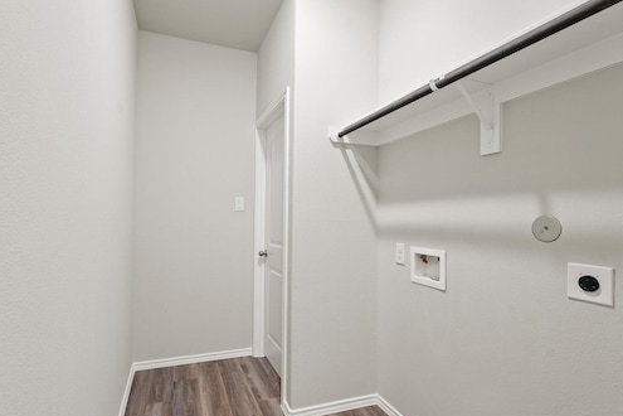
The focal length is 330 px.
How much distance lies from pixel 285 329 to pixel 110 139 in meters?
1.37

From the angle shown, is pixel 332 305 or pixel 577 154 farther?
pixel 332 305

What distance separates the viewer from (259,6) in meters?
2.28

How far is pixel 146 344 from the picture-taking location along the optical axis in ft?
7.97

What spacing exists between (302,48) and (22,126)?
165cm

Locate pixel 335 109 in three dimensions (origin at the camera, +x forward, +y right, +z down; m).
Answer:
(2.02, 0.13, -0.58)

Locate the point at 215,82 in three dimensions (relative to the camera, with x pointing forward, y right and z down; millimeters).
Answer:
(2714, -791, -1019)

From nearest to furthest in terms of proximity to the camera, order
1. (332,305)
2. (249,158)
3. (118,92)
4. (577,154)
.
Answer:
(577,154), (118,92), (332,305), (249,158)

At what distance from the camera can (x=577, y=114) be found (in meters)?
1.15

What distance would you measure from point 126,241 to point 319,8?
72.6 inches

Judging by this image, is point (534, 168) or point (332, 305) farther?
point (332, 305)

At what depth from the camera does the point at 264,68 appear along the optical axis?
259 centimetres

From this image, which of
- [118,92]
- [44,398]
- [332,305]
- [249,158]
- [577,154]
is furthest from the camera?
[249,158]

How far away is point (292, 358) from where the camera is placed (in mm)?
1863

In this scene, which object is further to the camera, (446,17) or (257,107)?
(257,107)

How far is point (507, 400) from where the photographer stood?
4.28 ft

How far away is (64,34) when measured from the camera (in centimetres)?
82

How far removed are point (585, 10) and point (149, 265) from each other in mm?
2647

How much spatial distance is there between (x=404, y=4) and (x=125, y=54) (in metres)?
1.61

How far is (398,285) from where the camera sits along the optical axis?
1913mm

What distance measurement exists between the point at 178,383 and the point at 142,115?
6.46ft

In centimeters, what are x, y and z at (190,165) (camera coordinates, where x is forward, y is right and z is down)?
(261, -97, -33)

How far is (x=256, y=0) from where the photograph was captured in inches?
87.3
